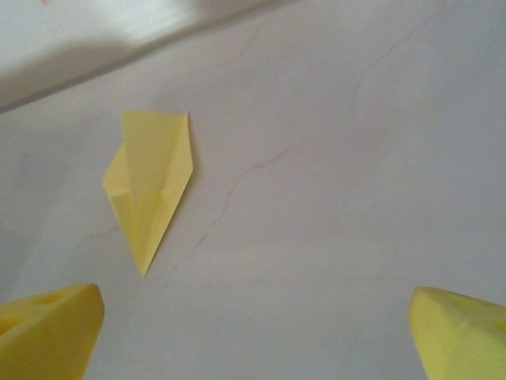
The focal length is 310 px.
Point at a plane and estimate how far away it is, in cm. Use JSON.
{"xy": [151, 182], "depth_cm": 37.9}
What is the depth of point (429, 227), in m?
0.253
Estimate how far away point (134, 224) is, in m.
0.369
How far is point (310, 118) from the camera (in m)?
0.337
